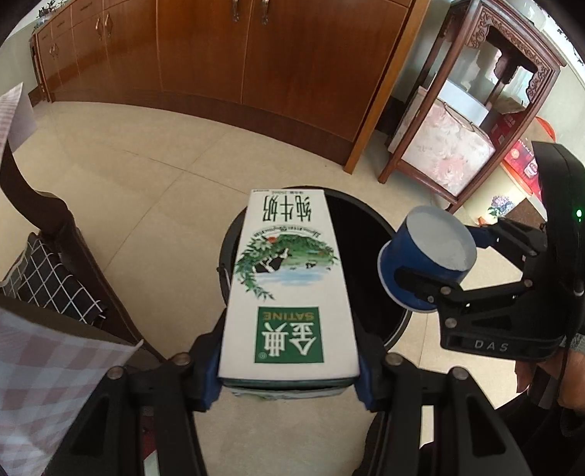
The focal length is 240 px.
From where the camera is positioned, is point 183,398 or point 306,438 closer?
point 183,398

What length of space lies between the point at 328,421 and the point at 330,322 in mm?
432

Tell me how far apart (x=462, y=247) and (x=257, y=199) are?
154 mm

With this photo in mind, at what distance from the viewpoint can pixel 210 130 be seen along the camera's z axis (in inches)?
29.40

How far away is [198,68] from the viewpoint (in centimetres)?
59.8

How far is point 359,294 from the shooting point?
398mm

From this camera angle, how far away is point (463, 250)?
0.14 m

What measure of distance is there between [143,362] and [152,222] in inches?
15.47

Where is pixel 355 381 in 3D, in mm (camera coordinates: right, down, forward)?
(25, 54, 75)

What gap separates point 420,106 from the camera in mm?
510

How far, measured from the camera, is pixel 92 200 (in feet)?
1.69

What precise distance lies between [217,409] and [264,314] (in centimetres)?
40.3

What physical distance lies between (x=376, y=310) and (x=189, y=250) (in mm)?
408

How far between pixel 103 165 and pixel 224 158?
0.44 m

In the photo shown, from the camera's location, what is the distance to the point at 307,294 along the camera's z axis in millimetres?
97

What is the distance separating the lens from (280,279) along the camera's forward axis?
0.336ft

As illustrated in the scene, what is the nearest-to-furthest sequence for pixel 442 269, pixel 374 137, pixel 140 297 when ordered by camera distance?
pixel 442 269 → pixel 140 297 → pixel 374 137

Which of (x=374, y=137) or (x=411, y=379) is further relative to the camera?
(x=374, y=137)

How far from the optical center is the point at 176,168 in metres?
0.63

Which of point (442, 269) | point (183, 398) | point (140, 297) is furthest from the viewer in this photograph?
point (140, 297)

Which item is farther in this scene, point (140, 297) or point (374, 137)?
point (374, 137)

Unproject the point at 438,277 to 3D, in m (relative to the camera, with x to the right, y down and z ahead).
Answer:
(0.095, 0.024, 0.130)

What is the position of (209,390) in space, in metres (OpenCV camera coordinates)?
(-0.028, 0.051, 0.064)
